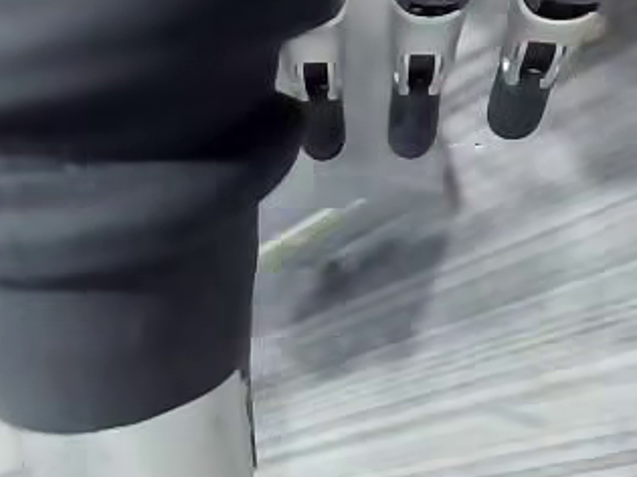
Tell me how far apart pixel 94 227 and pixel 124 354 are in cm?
3.2

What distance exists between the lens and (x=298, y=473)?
66.9 cm

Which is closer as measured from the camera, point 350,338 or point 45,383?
point 45,383

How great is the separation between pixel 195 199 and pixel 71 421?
62 millimetres

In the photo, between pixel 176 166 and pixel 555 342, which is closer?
pixel 176 166

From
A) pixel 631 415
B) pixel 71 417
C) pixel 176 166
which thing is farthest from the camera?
pixel 631 415

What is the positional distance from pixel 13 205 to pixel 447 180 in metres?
0.51

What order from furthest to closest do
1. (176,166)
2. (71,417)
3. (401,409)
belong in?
(401,409), (71,417), (176,166)

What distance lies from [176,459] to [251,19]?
0.323 ft

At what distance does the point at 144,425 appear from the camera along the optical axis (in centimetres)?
13.6

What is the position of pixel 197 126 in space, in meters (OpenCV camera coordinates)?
(-0.020, -0.019, 0.105)

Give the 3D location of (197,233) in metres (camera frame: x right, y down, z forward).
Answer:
(-0.023, -0.001, 0.117)

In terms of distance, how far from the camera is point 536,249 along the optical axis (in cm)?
53.3

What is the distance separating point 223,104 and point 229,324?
0.05 m

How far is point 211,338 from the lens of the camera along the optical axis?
13.5 cm

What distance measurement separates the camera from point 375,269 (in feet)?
2.04

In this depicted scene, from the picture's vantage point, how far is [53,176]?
107mm

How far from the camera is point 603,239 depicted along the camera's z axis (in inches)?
19.83

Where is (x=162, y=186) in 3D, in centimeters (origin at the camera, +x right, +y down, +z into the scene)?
(-2.7, -0.9, 10.8)

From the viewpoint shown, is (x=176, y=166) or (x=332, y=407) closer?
(x=176, y=166)

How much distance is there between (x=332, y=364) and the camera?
25.43 inches

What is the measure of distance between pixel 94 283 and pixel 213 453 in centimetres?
5.3

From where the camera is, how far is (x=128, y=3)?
11.3 cm
